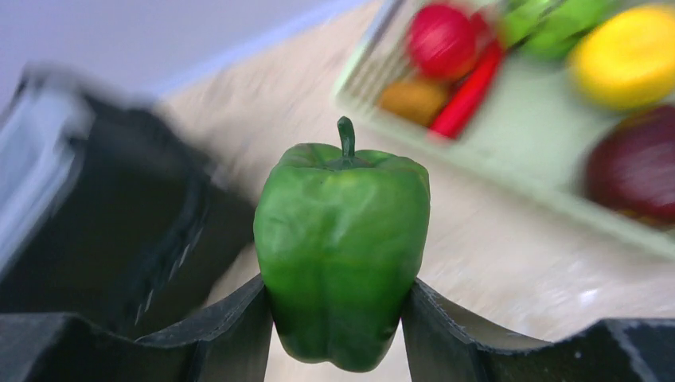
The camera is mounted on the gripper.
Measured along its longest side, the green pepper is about 83 millimeters.
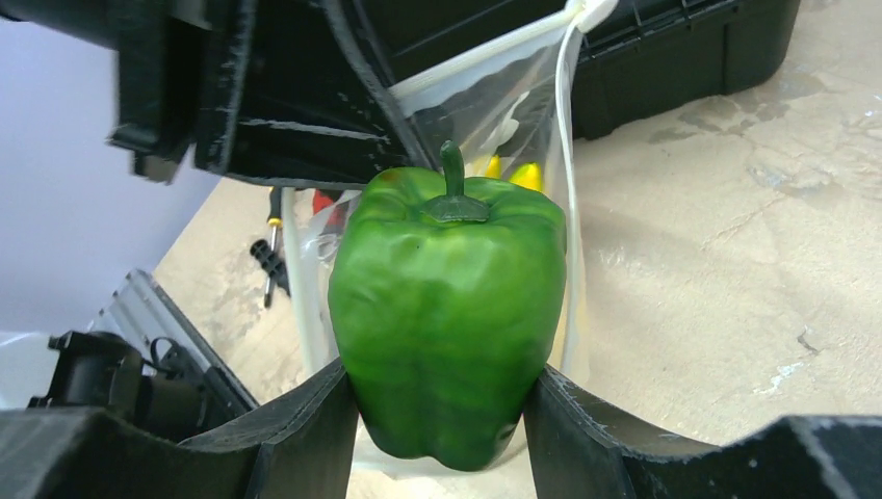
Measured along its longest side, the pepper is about 83 millimeters.
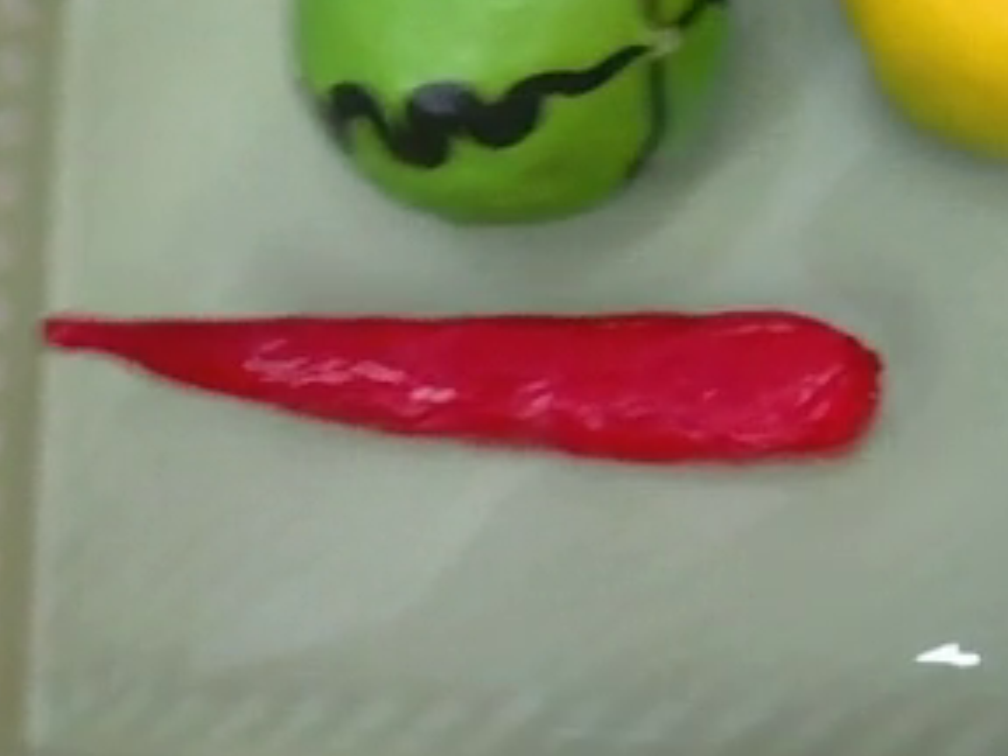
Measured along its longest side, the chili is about 138 millimeters.
